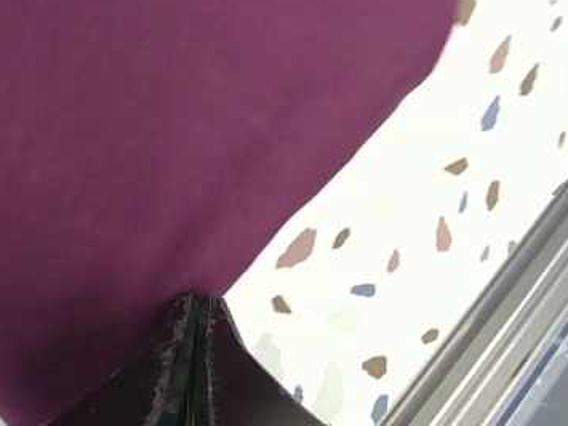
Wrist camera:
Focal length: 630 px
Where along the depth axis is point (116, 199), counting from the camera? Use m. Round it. 0.15m
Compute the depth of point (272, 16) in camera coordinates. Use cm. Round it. 16cm
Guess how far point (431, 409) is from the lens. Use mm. 332mm
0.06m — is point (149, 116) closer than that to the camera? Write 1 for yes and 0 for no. 0
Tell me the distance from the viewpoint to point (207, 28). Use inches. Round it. 6in
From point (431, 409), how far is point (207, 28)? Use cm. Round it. 25cm
